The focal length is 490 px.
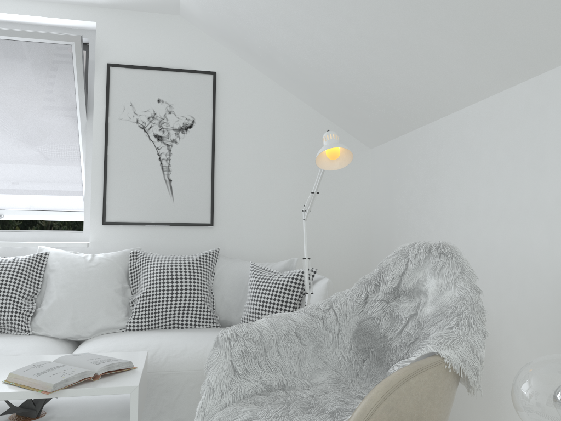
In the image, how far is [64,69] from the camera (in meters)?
3.18

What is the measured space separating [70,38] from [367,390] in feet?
9.04

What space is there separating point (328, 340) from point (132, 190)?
6.50 ft

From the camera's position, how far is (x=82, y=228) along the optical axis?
23.9ft

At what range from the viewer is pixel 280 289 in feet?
8.26

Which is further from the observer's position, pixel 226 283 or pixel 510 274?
pixel 226 283

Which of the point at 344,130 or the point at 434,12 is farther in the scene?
the point at 344,130

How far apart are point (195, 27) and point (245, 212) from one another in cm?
133

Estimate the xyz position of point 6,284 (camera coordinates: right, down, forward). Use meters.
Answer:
(-1.45, 0.39, 2.58)

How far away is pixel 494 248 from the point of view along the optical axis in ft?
7.07

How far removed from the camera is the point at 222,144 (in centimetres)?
337

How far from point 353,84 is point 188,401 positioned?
192 cm

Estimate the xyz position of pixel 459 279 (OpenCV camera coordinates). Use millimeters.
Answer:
(574, 222, 1554)

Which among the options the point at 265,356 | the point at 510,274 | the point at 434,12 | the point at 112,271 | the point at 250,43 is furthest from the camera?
the point at 250,43

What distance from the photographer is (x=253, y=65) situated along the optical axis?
134 inches

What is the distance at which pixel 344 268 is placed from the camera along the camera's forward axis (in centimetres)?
351

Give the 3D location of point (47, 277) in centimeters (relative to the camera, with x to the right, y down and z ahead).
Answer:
(-130, 37, 271)

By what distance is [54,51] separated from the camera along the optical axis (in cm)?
312

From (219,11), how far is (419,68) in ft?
4.38

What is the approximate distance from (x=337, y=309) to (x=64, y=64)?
2.51m

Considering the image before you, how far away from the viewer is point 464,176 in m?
2.40

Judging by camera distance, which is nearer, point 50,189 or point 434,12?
point 434,12

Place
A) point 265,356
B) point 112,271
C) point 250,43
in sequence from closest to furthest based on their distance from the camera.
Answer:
point 265,356 → point 112,271 → point 250,43
